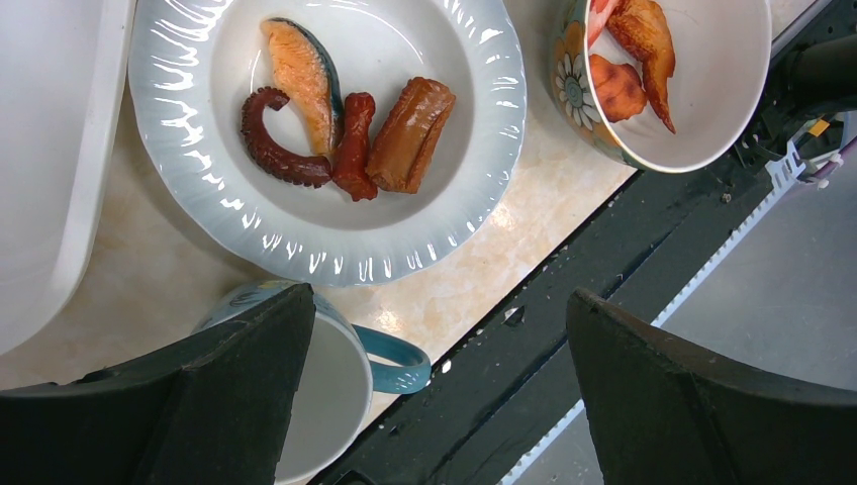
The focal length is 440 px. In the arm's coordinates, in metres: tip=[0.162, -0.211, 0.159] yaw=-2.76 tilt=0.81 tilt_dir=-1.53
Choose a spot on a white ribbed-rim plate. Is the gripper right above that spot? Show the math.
White ribbed-rim plate: pixel (322, 239)
Where the gripper would land: (370, 253)
Error right in the picture ≈ -0.027 m
Error up in the picture ≈ 0.009 m
Picture right, in the arm's axes = (cos(yaw), sin(yaw)) = (cos(-2.76), sin(-2.76)) = (-0.928, -0.372)
Picture up, in the arm's axes = (-sin(yaw), cos(yaw)) = (0.372, -0.928)
Move = error right · picture right + error up · picture up = -0.027 · (-0.928, -0.372) + 0.009 · (0.372, -0.928) = (0.028, 0.002) m
Target = tip + move = (0.162, -0.211) + (0.028, 0.002) = (0.190, -0.209) m
Distance to move = √(0.028² + 0.002²) = 0.028 m
Lined up (within 0.02 m)? 0.028 ≥ 0.02, so no
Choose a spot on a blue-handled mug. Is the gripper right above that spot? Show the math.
Blue-handled mug: pixel (341, 378)
Where the gripper would land: (370, 253)
Error right in the picture ≈ -0.026 m
Error up in the picture ≈ -0.048 m
Picture right, in the arm's axes = (cos(yaw), sin(yaw)) = (cos(-2.76), sin(-2.76)) = (-0.928, -0.372)
Picture up, in the arm's axes = (-sin(yaw), cos(yaw)) = (0.372, -0.928)
Move = error right · picture right + error up · picture up = -0.026 · (-0.928, -0.372) + (-0.048) · (0.372, -0.928) = (0.006, 0.054) m
Target = tip + move = (0.162, -0.211) + (0.006, 0.054) = (0.168, -0.157) m
Distance to move = √(0.006² + 0.054²) = 0.054 m
Lined up (within 0.02 m)? 0.054 ≥ 0.02, so no
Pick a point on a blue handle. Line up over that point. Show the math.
Blue handle: pixel (402, 379)
Where the gripper would land: (370, 253)
Error right in the picture ≈ 0.005 m
Error up in the picture ≈ -0.057 m
Picture right, in the arm's axes = (cos(yaw), sin(yaw)) = (cos(-2.76), sin(-2.76)) = (-0.928, -0.372)
Picture up, in the arm's axes = (-sin(yaw), cos(yaw)) = (0.372, -0.928)
Move = error right · picture right + error up · picture up = 0.005 · (-0.928, -0.372) + (-0.057) · (0.372, -0.928) = (-0.026, 0.051) m
Target = tip + move = (0.162, -0.211) + (-0.026, 0.051) = (0.136, -0.160) m
Distance to move = √((-0.026)² + 0.051²) = 0.057 m
Lined up before moving (within 0.02 m)? 0.057 ≥ 0.02, so no
